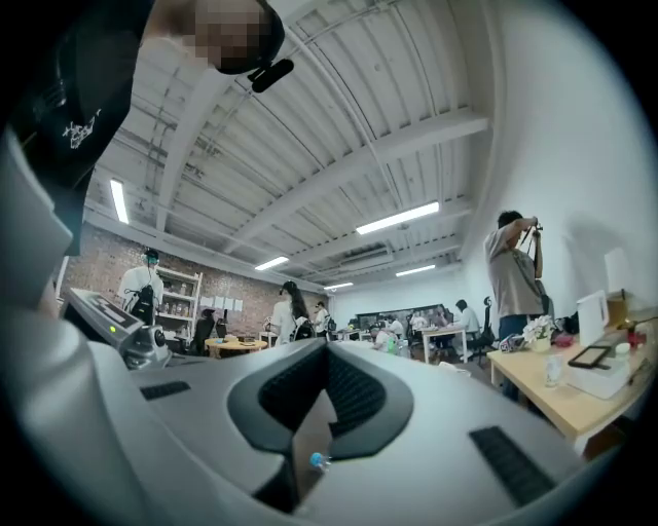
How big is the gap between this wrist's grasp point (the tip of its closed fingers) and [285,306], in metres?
1.563

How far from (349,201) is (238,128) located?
1927mm

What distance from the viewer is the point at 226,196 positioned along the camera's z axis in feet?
7.484

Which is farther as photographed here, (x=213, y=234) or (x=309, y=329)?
(x=213, y=234)

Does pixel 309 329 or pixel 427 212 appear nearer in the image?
pixel 309 329

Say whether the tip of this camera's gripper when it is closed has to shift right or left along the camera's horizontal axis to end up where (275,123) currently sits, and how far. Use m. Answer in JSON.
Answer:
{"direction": "left", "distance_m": 0.591}

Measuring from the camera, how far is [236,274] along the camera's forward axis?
164.94 inches

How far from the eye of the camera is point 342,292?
5.907 meters

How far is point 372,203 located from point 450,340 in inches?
148.49

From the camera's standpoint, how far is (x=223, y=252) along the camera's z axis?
11.551 ft

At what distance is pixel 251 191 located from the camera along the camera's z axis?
2253 millimetres

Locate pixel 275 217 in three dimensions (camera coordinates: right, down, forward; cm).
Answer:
(-88.7, -72.6, 242.9)

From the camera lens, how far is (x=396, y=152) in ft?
4.645

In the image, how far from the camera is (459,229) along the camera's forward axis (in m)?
3.401

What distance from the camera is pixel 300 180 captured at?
2.147 metres

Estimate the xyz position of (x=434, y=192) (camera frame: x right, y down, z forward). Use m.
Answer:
(1.871, -1.220, 2.309)

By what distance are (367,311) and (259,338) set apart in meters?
3.732

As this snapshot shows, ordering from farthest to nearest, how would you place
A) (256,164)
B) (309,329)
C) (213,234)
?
(213,234)
(256,164)
(309,329)

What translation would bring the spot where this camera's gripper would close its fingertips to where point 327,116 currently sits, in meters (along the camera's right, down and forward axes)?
(-0.008, -1.614, 1.204)

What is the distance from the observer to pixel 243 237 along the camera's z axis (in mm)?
2971

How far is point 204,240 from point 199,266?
27.31 inches

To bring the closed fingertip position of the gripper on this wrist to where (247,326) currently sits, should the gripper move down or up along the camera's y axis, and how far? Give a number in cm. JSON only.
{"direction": "down", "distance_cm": 183.9}

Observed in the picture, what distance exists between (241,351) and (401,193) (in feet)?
12.928

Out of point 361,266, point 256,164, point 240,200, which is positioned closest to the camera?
point 256,164

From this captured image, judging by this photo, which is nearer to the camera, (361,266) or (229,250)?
(229,250)

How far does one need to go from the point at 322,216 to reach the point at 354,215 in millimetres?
622

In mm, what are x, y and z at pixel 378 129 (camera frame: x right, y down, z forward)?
(585, -1538, 1446)
